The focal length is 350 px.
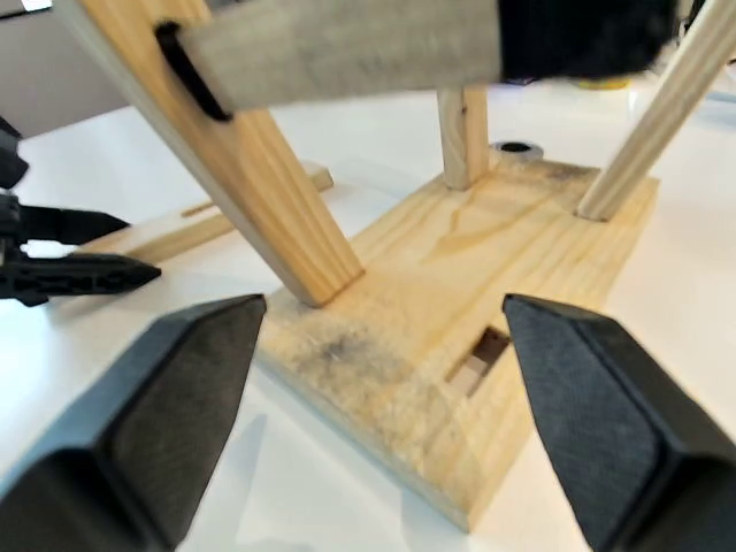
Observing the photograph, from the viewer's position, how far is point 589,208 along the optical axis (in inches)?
8.14

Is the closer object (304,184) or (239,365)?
(239,365)

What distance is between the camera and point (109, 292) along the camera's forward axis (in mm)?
233

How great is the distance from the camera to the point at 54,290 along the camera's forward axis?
0.218 m

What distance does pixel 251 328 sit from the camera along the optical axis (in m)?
0.092

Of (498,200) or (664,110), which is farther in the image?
(498,200)

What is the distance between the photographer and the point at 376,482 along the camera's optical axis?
12.8cm

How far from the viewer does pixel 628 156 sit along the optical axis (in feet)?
0.605

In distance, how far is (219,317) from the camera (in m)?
0.075

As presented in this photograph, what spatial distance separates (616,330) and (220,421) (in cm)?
8.3

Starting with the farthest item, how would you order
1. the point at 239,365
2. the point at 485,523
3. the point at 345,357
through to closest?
the point at 345,357
the point at 485,523
the point at 239,365

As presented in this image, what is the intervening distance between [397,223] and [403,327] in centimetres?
9.1

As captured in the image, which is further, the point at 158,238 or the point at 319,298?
the point at 158,238

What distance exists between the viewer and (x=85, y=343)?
20.4cm

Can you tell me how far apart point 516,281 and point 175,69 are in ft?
0.531

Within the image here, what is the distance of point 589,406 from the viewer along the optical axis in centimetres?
6.2

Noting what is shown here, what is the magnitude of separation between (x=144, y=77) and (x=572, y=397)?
0.449 ft

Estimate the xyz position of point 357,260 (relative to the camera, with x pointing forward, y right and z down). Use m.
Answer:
(0.189, -0.009, -0.018)

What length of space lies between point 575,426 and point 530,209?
0.599 feet

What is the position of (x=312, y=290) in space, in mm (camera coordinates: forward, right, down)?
(170, -30, -2)

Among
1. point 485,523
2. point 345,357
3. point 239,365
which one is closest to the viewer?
point 239,365

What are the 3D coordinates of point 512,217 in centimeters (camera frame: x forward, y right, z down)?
(21.6, 8.6, -4.7)

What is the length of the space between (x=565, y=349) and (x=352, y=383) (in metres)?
0.089
